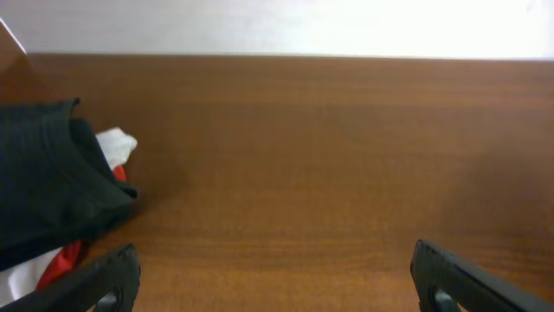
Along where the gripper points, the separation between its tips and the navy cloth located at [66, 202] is 15 centimetres.
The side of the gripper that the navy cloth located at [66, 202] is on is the left.
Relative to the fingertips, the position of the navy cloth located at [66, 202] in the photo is higher.
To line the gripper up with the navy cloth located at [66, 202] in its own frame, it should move 20 centimetres left and 8 centimetres down.
